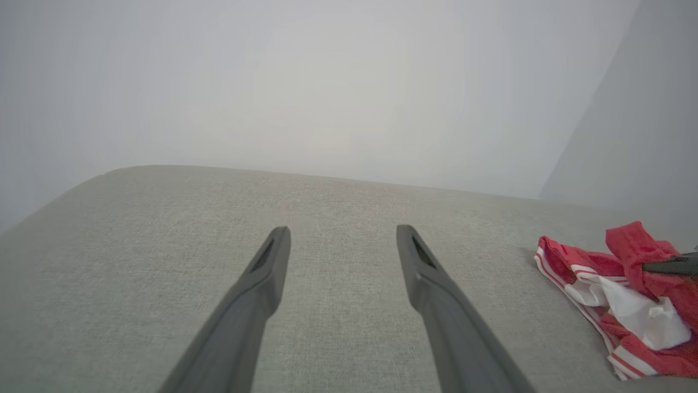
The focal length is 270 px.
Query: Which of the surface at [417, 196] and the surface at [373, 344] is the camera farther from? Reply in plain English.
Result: The surface at [417, 196].
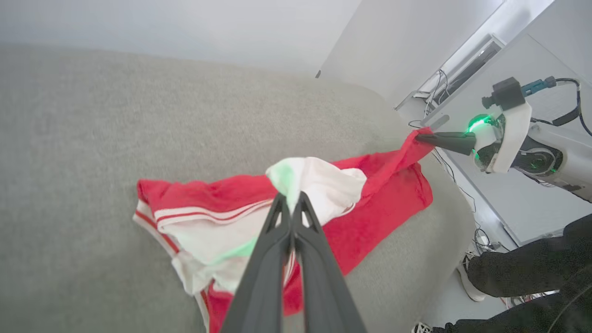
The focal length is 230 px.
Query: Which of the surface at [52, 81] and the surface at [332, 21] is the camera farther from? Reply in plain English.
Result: The surface at [332, 21].
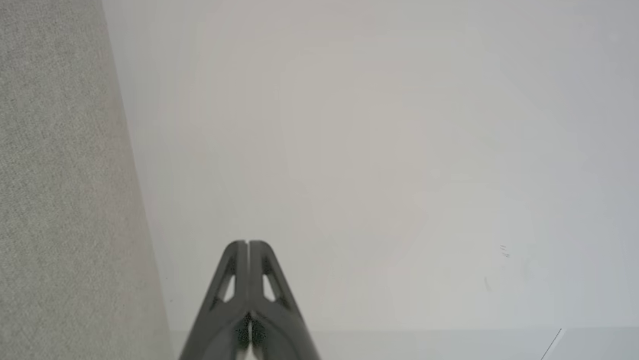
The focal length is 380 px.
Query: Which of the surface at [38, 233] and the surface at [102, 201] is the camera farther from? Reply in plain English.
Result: The surface at [102, 201].
